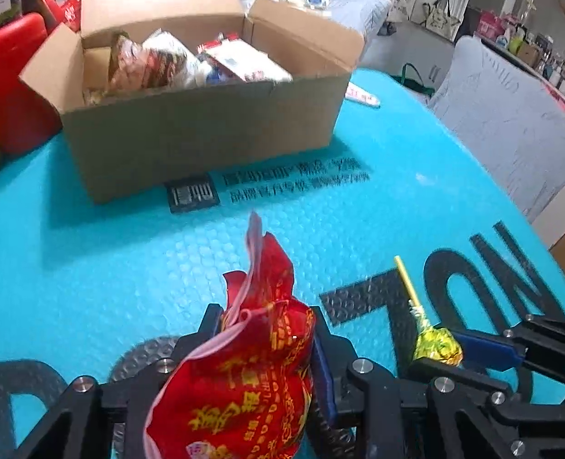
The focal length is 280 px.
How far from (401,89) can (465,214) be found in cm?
28.2

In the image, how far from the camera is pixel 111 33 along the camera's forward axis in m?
0.24

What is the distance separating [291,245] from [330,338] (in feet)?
0.34

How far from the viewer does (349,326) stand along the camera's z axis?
16.4cm

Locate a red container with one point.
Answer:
[10,81]

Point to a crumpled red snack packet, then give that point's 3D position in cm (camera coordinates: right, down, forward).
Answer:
(243, 396), at (-1.1, 5.0, 7.3)

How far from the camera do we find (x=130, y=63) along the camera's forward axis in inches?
7.72

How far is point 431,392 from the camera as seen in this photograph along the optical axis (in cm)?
6.4

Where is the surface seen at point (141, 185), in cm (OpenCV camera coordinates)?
(-10.8, -3.5, 19.6)

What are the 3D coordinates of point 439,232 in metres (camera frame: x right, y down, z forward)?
(0.148, 0.001, 0.235)

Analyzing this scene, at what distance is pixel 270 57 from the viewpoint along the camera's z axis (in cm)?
31.3

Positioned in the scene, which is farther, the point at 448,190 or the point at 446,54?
the point at 446,54

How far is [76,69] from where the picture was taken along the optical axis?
18.1cm

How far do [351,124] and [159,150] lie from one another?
0.776 ft

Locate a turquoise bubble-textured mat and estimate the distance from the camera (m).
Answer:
(115, 259), 0.161 m

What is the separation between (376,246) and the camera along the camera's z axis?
209mm

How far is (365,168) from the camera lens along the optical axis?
0.27 m

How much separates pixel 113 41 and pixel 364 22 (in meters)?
0.55

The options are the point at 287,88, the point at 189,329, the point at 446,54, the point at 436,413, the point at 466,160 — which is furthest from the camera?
the point at 446,54

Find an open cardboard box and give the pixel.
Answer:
[207,131]

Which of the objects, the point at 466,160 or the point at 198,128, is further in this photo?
the point at 466,160
